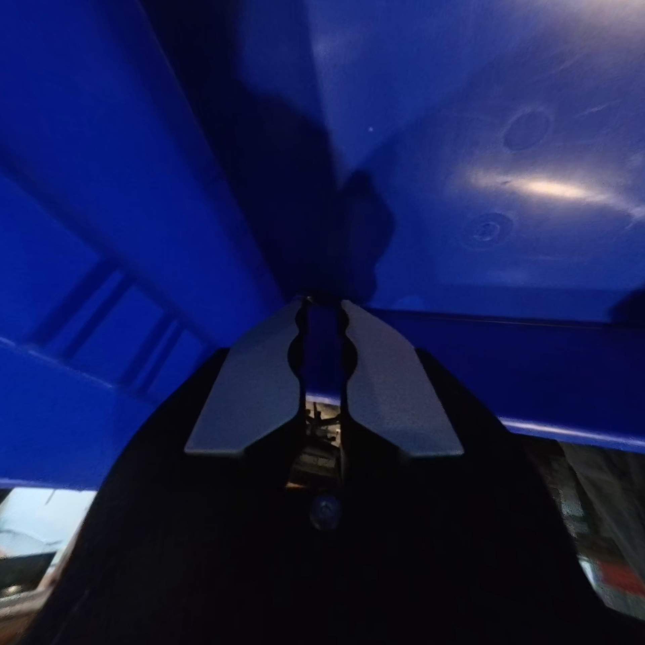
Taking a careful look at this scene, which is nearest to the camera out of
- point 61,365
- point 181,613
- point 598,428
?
point 181,613

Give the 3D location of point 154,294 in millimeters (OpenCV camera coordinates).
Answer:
(-51, -9, 83)

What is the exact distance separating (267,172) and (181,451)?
0.09m

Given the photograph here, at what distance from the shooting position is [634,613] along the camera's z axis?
47.80 inches

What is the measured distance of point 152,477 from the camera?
0.191 feet

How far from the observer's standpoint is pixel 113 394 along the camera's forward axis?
75mm

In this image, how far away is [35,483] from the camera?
6.2 cm

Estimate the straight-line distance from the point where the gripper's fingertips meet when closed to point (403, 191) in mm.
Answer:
69

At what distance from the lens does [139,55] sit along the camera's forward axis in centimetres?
6.7

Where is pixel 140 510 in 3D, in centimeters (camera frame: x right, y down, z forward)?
(-3.6, 3.7, 5.3)

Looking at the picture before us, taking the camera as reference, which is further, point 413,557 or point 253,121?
point 253,121

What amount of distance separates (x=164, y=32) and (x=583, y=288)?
16.2cm

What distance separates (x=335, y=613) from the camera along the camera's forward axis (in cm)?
3.9

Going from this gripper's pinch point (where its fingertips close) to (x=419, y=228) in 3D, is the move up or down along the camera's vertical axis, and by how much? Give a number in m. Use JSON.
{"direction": "up", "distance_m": 0.026}

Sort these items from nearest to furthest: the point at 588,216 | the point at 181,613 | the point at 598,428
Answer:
the point at 181,613
the point at 588,216
the point at 598,428

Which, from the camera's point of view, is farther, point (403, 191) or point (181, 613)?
point (403, 191)

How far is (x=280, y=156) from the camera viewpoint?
0.294 feet

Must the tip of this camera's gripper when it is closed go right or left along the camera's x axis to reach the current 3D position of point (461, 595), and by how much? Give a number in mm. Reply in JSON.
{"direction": "right", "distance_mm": 21}

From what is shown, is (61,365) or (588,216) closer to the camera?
(61,365)

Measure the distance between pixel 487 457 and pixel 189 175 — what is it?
115 millimetres

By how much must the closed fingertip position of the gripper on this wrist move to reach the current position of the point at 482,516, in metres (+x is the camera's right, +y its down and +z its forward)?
(0.030, 0.046, -0.093)

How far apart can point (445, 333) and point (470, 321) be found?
0.049 feet

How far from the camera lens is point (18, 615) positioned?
130.91 inches

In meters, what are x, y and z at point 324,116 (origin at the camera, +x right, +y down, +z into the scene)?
(0.000, -0.059, 0.077)

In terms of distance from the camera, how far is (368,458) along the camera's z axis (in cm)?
7.1

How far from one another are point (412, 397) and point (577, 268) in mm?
85

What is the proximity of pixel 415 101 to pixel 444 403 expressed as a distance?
3.17 inches
